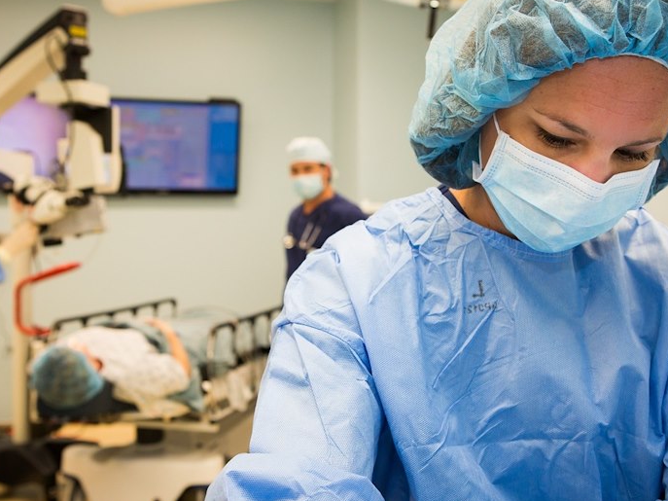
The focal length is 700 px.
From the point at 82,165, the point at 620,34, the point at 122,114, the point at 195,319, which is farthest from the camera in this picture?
the point at 122,114

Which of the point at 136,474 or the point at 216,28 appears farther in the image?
the point at 216,28

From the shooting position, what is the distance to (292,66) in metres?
4.87

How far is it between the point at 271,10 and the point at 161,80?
0.91 m

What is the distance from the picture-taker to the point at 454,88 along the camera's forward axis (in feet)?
2.93

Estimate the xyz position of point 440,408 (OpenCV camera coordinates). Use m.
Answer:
(0.12, 0.18, 0.80)

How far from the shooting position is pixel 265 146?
4.83 metres

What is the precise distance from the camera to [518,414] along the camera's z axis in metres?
0.82

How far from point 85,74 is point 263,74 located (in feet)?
7.50

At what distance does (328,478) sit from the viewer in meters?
0.65

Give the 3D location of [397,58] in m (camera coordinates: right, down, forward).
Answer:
(0.40, -1.23, 4.47)

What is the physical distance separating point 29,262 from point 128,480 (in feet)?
3.72

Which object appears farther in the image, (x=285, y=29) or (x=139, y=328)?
(x=285, y=29)

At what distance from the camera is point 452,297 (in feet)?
2.83

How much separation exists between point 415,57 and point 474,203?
11.8ft

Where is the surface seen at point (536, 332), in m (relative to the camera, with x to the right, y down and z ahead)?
(0.25, 0.10, 0.85)

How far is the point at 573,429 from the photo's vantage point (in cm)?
83

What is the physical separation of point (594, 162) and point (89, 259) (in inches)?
162

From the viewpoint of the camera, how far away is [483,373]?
834 millimetres

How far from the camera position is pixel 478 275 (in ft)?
2.90

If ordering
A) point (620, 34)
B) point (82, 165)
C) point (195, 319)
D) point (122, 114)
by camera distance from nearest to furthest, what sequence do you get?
point (620, 34), point (82, 165), point (195, 319), point (122, 114)

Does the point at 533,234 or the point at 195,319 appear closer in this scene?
the point at 533,234

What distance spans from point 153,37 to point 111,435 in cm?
256
